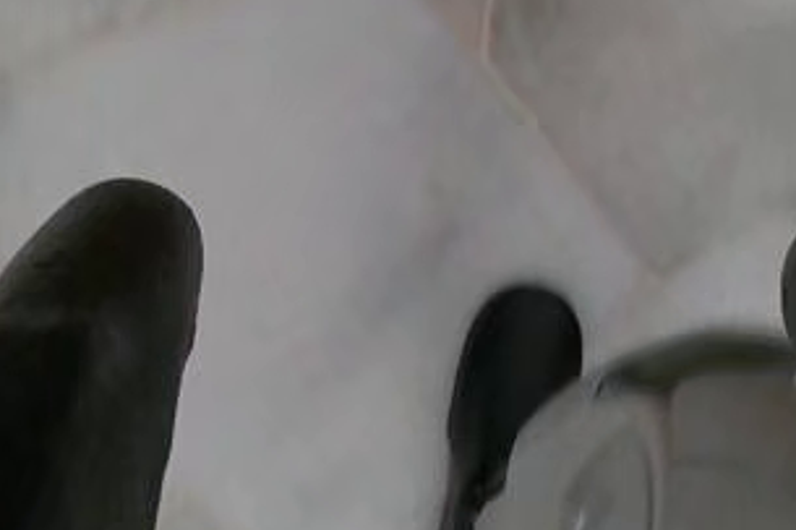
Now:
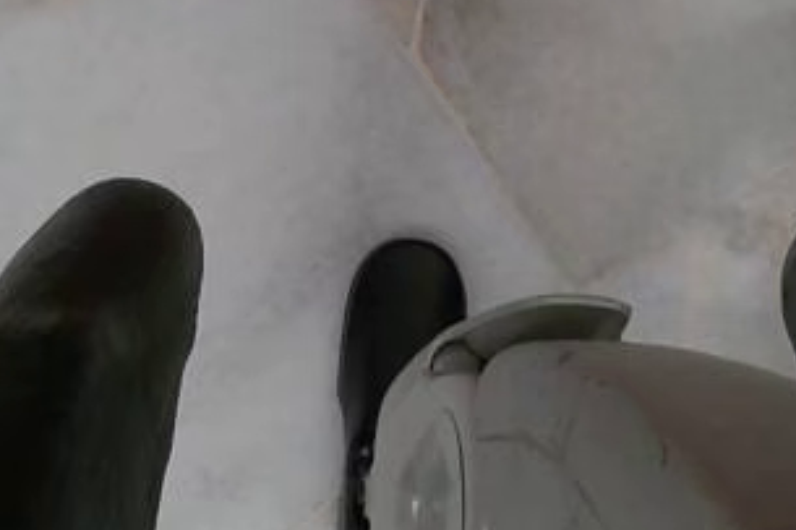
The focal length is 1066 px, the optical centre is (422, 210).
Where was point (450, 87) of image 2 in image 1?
[521, 88]
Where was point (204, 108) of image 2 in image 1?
[282, 124]
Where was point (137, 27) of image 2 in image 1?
[211, 49]
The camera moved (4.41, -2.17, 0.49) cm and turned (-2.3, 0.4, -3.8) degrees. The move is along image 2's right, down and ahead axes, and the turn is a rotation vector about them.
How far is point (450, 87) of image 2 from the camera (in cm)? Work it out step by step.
In image 1: (521, 88)
Lens distortion: small
Corrected for the turn = (521, 88) rotated by (2.3, -0.4, 3.8) degrees = (523, 51)
Disparity in x = 523 - 450 = 73 px
Pixels from centre = 523 - 422 = 101 px
Depth = (focal length × move right - pixels from centre × move ahead) / disparity = (1066 × 4.41 - 101 × 0.49) / 73 = (4701.06 - 49.49) / 73 = 4651.57 / 73 = 63.7 cm
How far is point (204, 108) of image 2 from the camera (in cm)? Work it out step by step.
In image 1: (282, 124)
Lens distortion: small
Corrected for the turn = (282, 124) rotated by (2.3, -0.4, 3.8) degrees = (281, 71)
Disparity in x = 281 - 204 = 77 px
Pixels from centre = 281 - 422 = -141 px
Depth = (focal length × move right - pixels from centre × move ahead) / disparity = (1066 × 4.41 - (-141) × 0.49) / 77 = (4701.06 - (-69.09)) / 77 = 4770.15 / 77 = 61.9 cm
